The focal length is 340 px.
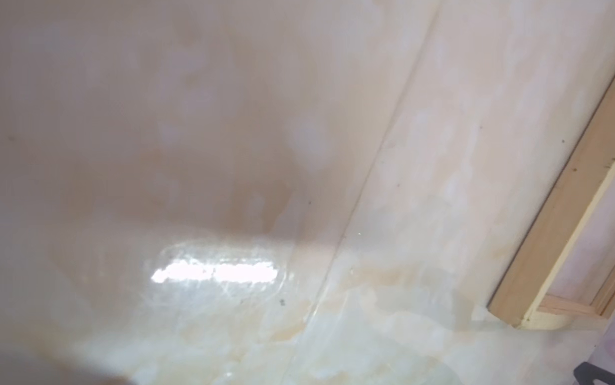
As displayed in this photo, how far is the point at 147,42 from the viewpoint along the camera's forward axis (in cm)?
6.7

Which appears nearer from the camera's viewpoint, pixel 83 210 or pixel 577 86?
pixel 83 210

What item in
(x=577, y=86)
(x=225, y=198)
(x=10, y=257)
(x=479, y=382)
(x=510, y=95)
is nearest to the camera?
(x=10, y=257)

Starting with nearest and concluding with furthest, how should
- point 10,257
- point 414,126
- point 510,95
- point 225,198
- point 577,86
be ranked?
point 10,257, point 225,198, point 414,126, point 510,95, point 577,86

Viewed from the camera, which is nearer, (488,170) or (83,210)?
(83,210)

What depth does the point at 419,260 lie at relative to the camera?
149 millimetres

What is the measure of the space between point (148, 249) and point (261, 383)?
6.8 cm

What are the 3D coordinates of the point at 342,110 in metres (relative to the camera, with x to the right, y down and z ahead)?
(0.010, -0.021, 0.098)

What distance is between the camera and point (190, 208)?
0.082 meters

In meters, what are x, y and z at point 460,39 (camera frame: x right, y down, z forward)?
(0.051, -0.047, 0.117)

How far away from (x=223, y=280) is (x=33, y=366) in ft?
0.150

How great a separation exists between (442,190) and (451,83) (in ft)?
0.133

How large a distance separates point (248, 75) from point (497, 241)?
0.171m

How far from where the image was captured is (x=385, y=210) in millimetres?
124

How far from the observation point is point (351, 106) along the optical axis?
100 millimetres

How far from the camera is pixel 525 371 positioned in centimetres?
34.8

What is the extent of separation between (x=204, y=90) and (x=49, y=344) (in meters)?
0.064

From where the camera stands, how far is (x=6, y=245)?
0.063 meters

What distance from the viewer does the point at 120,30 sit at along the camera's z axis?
64 mm

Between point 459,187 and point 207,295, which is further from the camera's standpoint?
point 459,187

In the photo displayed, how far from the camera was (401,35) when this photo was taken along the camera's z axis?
0.333 feet

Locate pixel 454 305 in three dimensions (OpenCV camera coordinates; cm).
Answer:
(8.4, 6.1, 18.7)

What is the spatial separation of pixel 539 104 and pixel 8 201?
0.197m
